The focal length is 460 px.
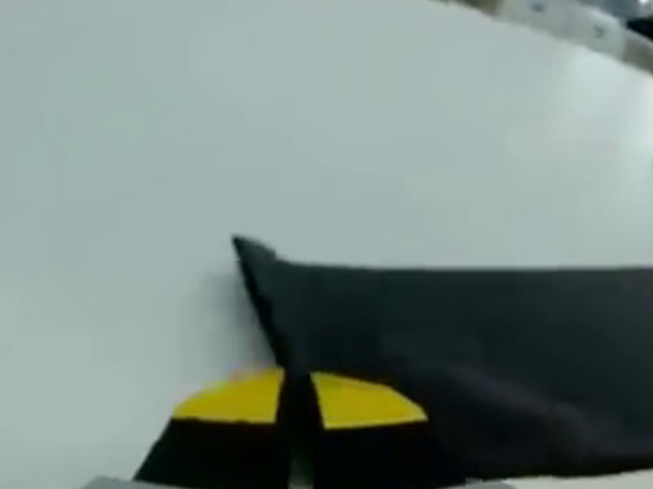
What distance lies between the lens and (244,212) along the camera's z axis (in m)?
0.200

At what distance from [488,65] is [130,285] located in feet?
1.504

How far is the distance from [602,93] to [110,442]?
66.0 cm

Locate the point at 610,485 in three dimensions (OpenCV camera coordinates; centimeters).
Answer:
(10.5, 9.2, 12.7)

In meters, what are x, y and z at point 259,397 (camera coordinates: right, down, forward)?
(-0.015, 0.036, 0.102)

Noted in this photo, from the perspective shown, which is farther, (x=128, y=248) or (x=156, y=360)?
(x=128, y=248)

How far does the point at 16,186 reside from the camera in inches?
6.99

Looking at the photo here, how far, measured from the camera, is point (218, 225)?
19.1 cm

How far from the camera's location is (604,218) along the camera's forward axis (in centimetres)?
26.4

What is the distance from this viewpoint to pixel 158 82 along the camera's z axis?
0.914 ft

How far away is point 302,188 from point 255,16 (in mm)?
306

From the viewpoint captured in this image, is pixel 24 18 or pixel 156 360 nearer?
pixel 156 360

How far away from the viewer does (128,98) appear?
0.257 metres

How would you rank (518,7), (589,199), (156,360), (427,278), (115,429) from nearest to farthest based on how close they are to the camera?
1. (115,429)
2. (156,360)
3. (427,278)
4. (589,199)
5. (518,7)

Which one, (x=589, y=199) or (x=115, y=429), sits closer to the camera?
(x=115, y=429)

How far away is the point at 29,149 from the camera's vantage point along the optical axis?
0.199 metres

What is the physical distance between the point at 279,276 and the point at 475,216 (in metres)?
0.119

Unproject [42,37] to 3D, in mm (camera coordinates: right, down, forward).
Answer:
(-245, -172, 309)

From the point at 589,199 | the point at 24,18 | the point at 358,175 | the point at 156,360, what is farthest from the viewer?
the point at 24,18

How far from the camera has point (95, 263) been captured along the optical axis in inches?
6.27

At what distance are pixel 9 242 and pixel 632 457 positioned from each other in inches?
10.30

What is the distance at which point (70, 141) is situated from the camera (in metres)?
0.211

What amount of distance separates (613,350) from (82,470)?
211mm
